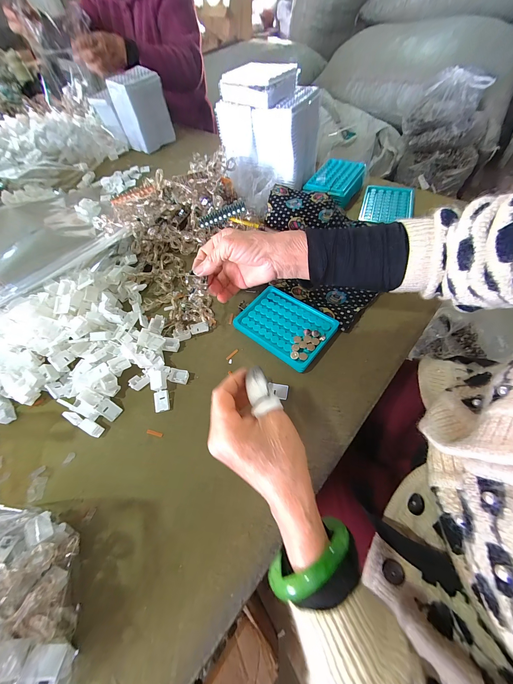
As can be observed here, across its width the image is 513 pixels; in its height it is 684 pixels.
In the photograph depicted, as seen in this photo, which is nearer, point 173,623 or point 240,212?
point 173,623

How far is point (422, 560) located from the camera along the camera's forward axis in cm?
24.6

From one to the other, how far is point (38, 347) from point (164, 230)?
0.296 metres

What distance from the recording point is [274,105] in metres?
0.452

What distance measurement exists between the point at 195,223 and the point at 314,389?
1.273 ft

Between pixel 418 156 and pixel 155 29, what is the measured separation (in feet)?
4.324

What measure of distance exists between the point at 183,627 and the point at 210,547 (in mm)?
60

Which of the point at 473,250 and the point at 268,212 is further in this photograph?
the point at 268,212

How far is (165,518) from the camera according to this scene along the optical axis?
26.4 centimetres

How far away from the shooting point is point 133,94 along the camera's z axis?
678mm

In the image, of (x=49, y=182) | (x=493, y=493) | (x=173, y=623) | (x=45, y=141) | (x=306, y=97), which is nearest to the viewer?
(x=493, y=493)

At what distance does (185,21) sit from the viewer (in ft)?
2.611

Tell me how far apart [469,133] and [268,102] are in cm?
142.2

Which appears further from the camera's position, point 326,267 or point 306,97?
point 306,97

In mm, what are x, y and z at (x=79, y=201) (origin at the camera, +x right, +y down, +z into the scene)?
(-440, -348, 605)

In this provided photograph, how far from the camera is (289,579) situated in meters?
0.182

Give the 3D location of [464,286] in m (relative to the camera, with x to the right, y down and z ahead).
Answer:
(0.230, -0.061, 0.269)

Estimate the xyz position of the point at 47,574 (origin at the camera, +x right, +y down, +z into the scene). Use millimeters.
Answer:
(-199, 222, 232)

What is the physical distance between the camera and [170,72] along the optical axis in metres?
0.892

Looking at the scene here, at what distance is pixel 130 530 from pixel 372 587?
271 millimetres

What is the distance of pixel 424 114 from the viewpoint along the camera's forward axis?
116.4 cm

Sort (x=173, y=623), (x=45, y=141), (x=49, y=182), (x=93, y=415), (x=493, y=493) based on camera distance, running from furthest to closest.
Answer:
(x=45, y=141) > (x=49, y=182) > (x=93, y=415) > (x=173, y=623) > (x=493, y=493)

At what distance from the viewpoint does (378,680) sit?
6.27 inches
